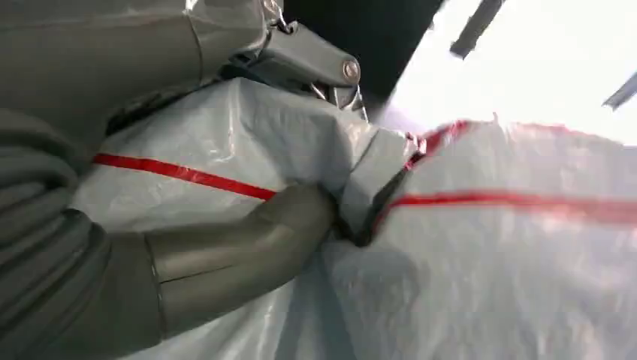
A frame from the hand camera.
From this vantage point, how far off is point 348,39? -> 11.9 inches
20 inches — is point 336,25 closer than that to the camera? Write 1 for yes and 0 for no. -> 1
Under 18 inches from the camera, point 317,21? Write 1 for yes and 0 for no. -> 1
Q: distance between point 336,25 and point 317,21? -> 0.7 inches
